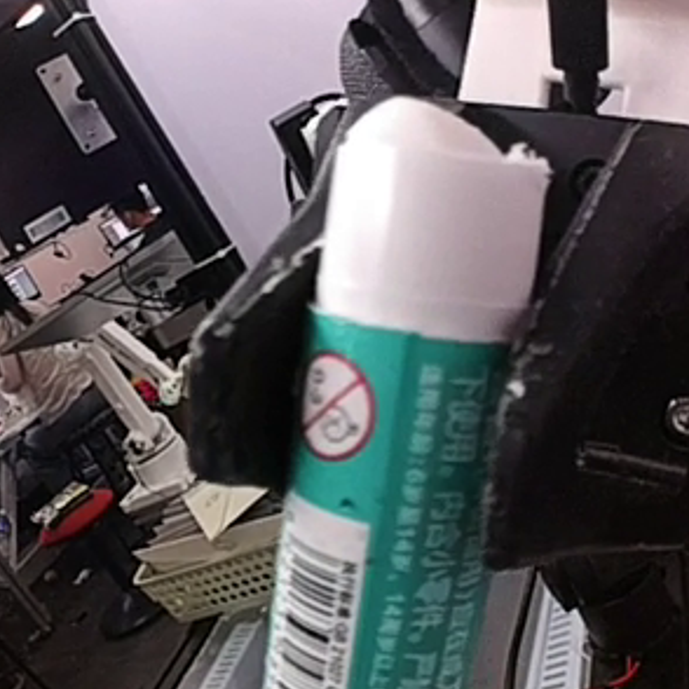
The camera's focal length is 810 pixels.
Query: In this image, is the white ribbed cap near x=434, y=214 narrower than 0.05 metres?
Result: yes
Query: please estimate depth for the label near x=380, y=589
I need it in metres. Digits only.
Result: 0.073
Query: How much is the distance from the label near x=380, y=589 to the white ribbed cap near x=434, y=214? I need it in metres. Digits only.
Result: 0.035
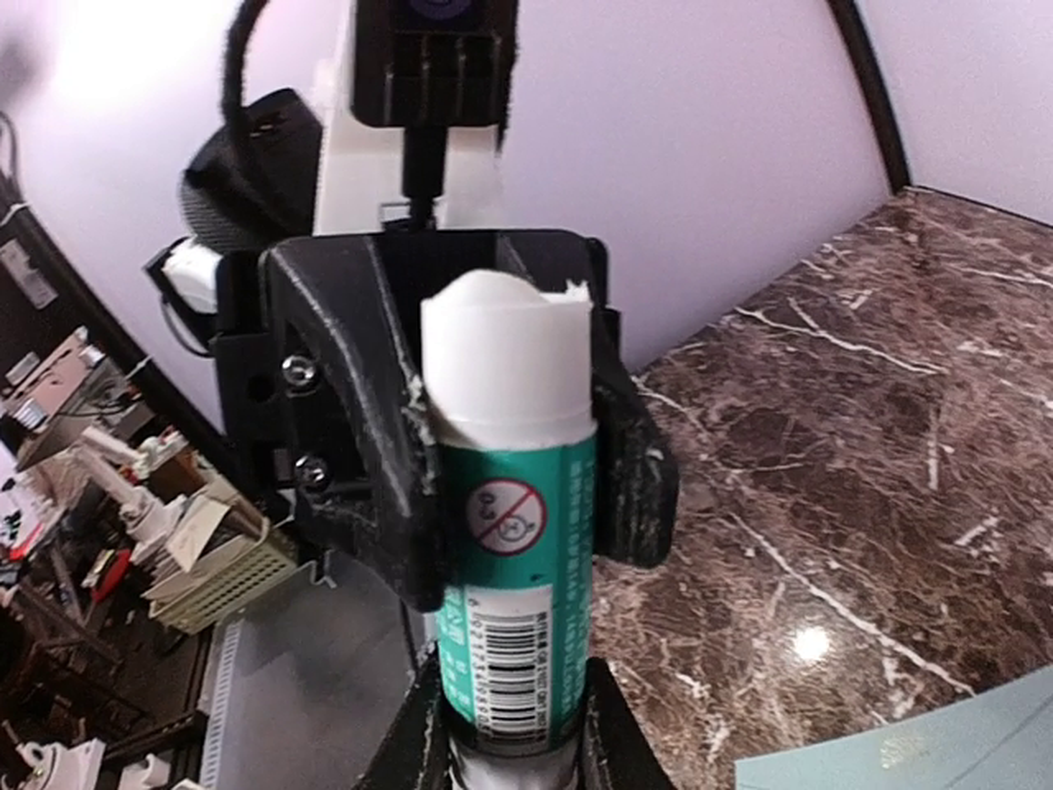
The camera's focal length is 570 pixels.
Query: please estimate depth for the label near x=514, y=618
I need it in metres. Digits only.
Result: 0.067
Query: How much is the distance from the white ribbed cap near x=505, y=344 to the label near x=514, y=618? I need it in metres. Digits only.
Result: 0.034
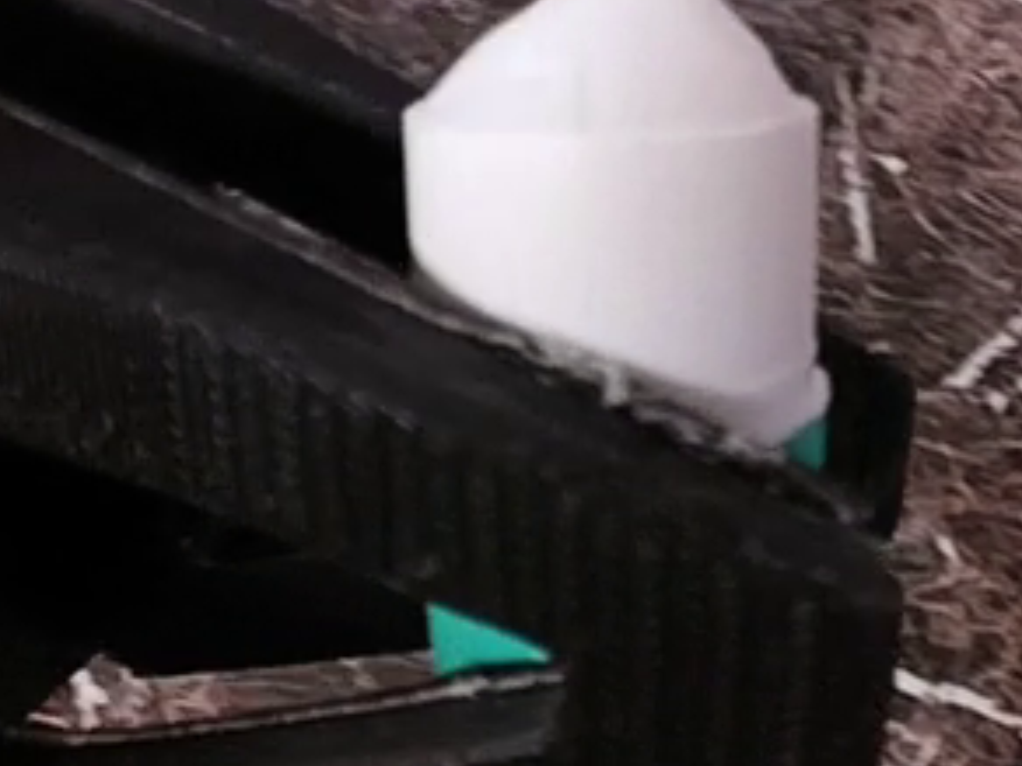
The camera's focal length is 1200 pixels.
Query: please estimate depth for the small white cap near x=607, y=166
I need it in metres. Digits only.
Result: 0.055
